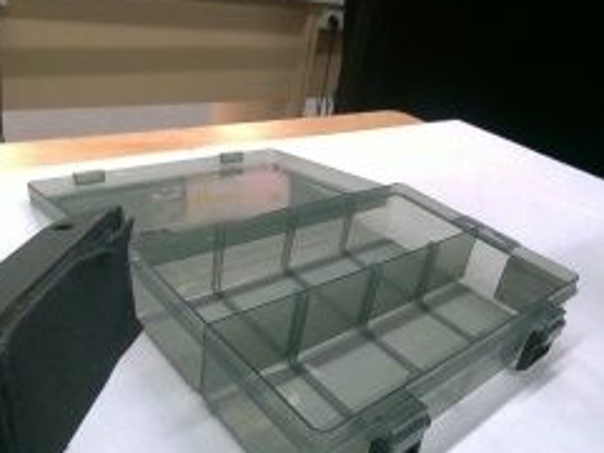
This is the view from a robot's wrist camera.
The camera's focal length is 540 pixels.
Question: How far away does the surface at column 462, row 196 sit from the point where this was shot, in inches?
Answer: About 18.9 inches

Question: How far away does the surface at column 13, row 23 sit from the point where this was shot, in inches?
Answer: About 51.3 inches

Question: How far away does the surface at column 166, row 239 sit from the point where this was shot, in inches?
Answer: About 10.6 inches

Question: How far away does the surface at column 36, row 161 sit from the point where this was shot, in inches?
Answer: About 16.6 inches

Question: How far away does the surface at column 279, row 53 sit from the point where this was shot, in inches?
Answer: About 66.8 inches

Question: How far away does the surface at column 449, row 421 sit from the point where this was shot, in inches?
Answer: About 9.3 inches

